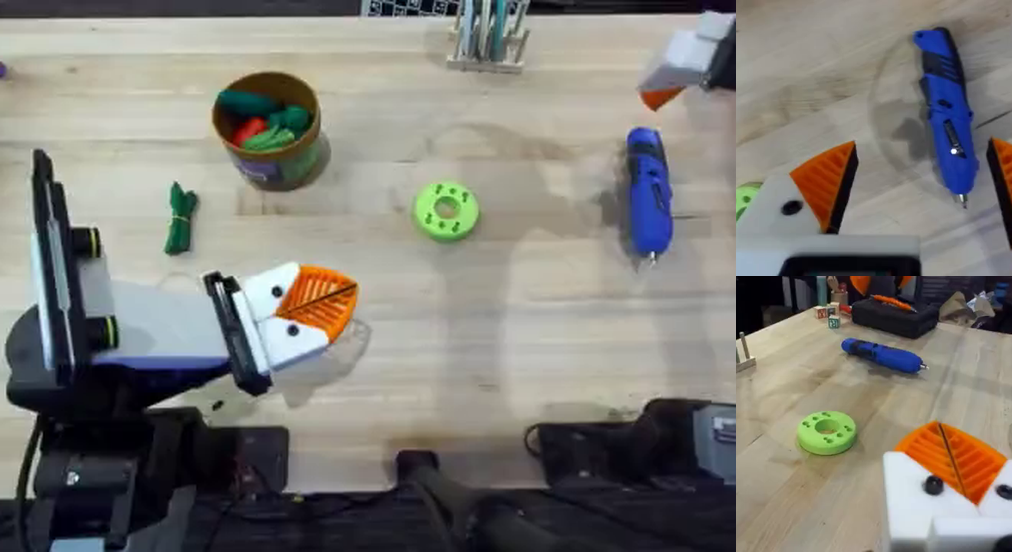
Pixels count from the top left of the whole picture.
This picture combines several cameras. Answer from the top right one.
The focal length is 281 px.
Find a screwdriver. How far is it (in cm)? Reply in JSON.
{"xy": [945, 115], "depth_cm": 32.8}
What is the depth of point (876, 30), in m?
0.355
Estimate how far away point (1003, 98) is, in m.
0.366
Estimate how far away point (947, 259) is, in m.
0.396
